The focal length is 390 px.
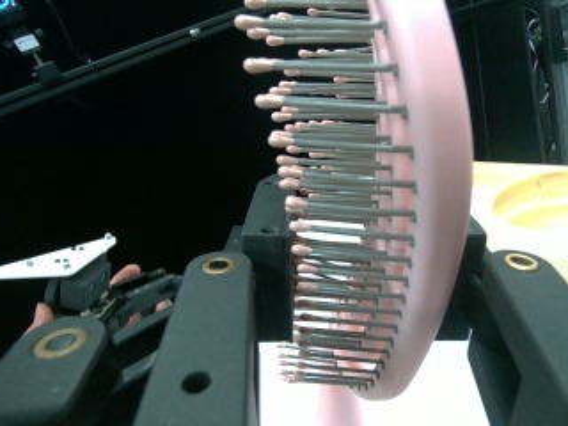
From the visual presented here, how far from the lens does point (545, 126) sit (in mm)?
1422

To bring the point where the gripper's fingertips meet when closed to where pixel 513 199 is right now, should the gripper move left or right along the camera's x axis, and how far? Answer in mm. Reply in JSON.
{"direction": "right", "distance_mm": 155}

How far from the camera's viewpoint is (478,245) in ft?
0.255

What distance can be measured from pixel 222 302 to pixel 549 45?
164.4 cm

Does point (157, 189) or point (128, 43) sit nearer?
point (128, 43)

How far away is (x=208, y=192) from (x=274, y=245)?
3.916 ft

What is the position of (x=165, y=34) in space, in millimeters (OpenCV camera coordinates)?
(-313, -479, 1064)

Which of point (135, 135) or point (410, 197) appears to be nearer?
point (410, 197)

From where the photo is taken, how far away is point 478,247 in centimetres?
7.8

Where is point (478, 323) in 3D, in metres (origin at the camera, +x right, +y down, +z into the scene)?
(0.040, 0.023, 0.076)

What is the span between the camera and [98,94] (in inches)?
42.24

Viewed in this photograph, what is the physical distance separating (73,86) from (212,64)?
1.196 feet

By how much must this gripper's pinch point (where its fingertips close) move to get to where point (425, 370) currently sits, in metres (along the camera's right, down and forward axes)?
(0.090, 0.115, 0.177)

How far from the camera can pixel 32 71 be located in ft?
3.126

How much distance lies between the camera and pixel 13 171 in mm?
1041

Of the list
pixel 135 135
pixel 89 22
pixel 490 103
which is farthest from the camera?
pixel 490 103

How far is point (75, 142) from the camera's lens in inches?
42.77

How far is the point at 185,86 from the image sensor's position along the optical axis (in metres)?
1.137

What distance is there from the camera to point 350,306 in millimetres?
85

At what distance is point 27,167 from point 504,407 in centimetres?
121.9

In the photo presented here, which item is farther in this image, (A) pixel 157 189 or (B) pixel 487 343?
(A) pixel 157 189

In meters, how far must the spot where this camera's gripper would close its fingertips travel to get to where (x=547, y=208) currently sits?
0.248

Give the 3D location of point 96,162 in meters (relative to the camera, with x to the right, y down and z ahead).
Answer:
(-0.516, -0.140, 1.119)

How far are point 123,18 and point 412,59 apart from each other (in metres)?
1.147

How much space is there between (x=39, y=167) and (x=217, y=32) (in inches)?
23.60

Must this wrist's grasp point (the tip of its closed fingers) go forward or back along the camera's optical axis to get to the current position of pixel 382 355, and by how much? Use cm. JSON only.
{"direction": "back", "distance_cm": 2.3}

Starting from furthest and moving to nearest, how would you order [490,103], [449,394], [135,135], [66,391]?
[490,103]
[135,135]
[449,394]
[66,391]
